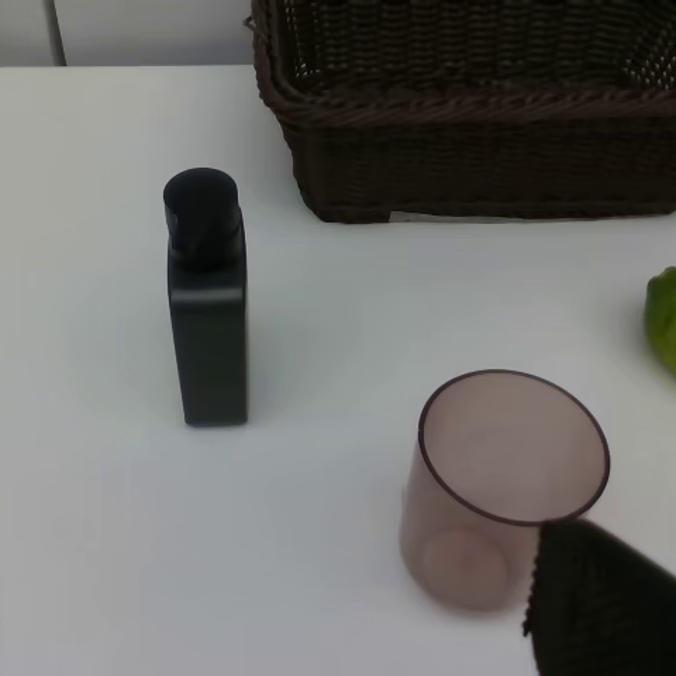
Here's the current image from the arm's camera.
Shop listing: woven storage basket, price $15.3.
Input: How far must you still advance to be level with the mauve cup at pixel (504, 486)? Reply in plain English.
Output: The fingertips would come level with the mauve cup at pixel (504, 486) after a forward move of 20.8 cm.
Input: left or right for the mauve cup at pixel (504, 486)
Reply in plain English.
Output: The mauve cup at pixel (504, 486) lies to the gripper's right.
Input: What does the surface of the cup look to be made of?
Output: Translucent plastic
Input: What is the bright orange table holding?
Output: The table is white, not orange.
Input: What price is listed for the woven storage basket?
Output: $15.3
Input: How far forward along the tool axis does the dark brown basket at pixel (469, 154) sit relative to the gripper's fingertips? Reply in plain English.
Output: The fingertips would come level with the dark brown basket at pixel (469, 154) after a forward move of 37.6 cm.
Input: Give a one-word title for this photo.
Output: Tabletop
